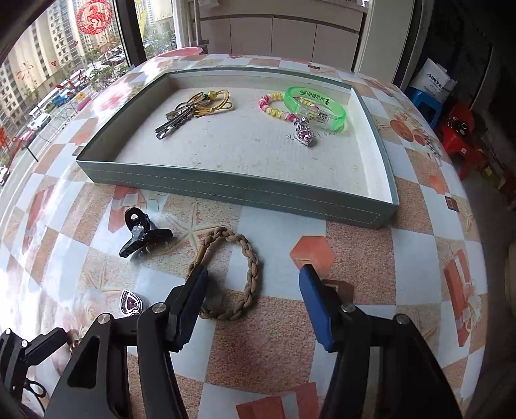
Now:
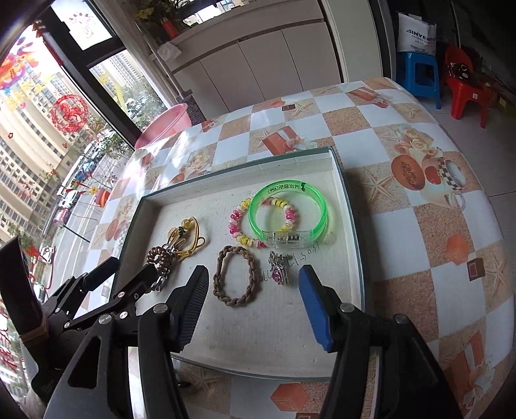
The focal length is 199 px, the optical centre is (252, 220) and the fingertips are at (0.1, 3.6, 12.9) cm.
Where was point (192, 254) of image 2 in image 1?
[213, 113]
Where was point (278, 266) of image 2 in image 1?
[308, 129]
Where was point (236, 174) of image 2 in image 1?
[269, 76]
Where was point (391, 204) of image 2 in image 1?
[388, 138]
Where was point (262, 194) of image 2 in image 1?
[294, 91]
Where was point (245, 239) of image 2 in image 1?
[275, 110]
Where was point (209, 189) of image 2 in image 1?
[238, 81]
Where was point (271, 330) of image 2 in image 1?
[296, 174]
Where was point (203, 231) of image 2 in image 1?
[229, 103]
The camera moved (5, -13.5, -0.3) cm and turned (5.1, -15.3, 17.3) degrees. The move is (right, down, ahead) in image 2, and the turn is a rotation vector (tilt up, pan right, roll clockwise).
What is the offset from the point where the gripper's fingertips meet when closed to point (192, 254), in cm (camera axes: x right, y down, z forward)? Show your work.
Match in image 1: (213, 113)
Lens distortion: too large to triangulate
Depth ≈ 22.8 cm
Right of the camera ≈ -7.2 cm
Down from the camera ≈ 4.1 cm
From the fingertips = (right, down, depth) − fingertips = (-7.2, 4.1, 22.8) − (0.1, 3.6, 12.9) = (-7.3, 0.5, 9.9) cm
Between the fingers? no
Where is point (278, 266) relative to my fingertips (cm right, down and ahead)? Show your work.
Match in image 1: (308, 129)
Lens distortion: too large to triangulate
Depth ≈ 16.6 cm
Right of the camera = (x − centre x) × depth ÷ focal length = (278 − 252) × 16.6 ÷ 199 = 2.2 cm
Down from the camera = (y − centre y) × depth ÷ focal length = (266 − 220) × 16.6 ÷ 199 = 3.8 cm
From the fingertips = (right, down, depth) − fingertips = (2.2, 3.8, 16.6) − (0.1, 3.6, 12.9) = (2.1, 0.2, 3.7) cm
Between the fingers? no
